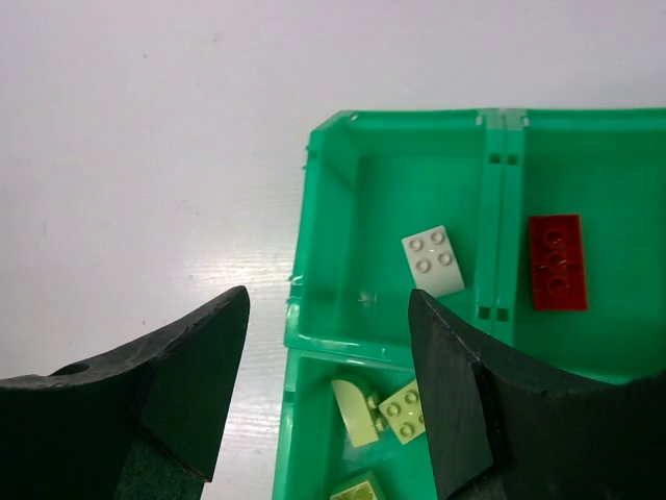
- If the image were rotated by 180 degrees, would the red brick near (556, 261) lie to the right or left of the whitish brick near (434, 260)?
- left
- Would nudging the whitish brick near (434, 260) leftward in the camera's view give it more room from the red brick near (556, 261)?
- yes
